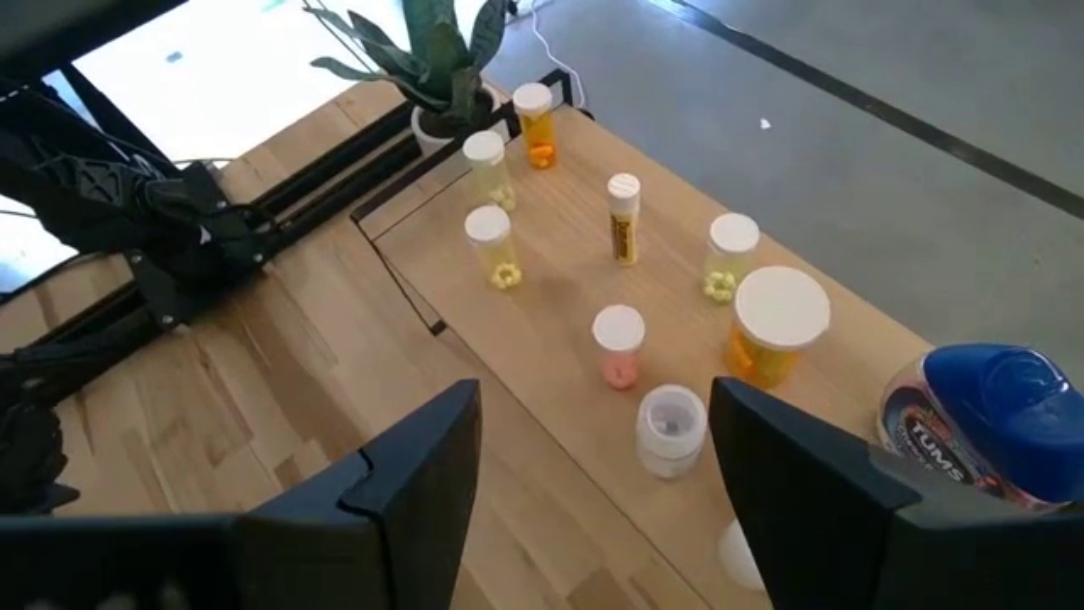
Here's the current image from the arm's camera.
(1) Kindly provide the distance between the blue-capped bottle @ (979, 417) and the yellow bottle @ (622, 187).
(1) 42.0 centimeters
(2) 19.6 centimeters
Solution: (2)
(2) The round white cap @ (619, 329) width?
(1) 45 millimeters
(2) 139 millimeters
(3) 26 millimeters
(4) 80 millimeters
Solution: (3)
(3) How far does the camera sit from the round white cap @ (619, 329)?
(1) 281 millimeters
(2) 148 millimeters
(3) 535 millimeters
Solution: (1)
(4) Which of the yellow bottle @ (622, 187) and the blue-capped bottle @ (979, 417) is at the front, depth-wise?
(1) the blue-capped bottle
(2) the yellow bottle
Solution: (1)
